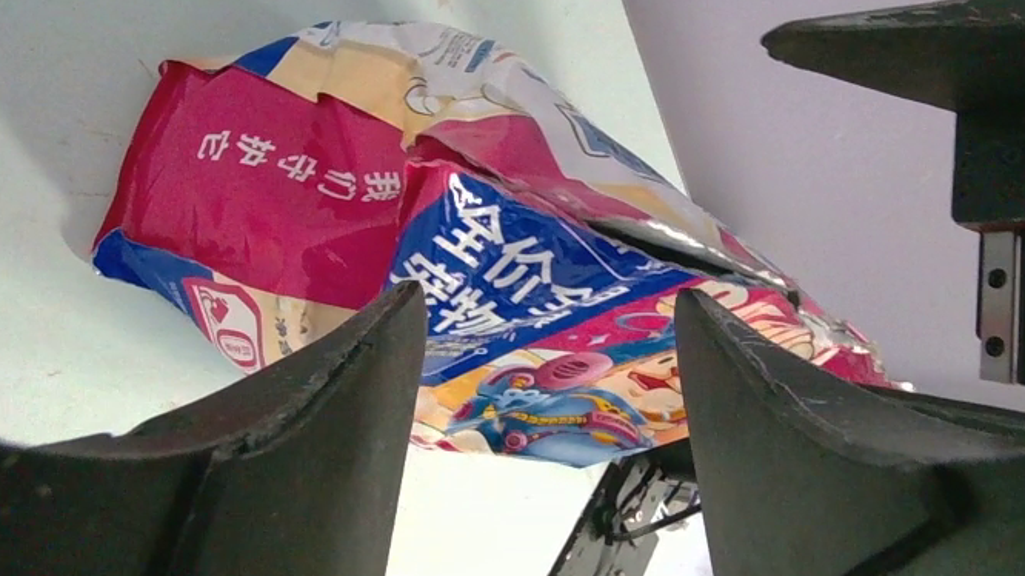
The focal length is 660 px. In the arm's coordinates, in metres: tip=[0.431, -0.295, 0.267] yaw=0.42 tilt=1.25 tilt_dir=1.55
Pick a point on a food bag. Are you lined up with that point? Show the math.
Food bag: at (359, 159)
Spot straight below the gripper: (115, 308)
Error right in the picture: about 0.050 m
Error up in the picture: about 0.062 m
Picture right, in the arm's axes = (cos(yaw), sin(yaw)) = (cos(0.42), sin(0.42)) = (0.913, 0.408)
Picture up, in the arm's axes = (-sin(yaw), cos(yaw)) = (-0.408, 0.913)
Move = error right * picture right + error up * picture up = 0.050 * (0.913, 0.408) + 0.062 * (-0.408, 0.913) = (0.020, 0.077) m
Target = tip + move = (0.431, -0.295) + (0.020, 0.077) = (0.451, -0.218) m
Distance to move = sqrt(0.020^2 + 0.077^2) = 0.080 m
Lined up (within 0.02 m)? 0.080 >= 0.02, so no
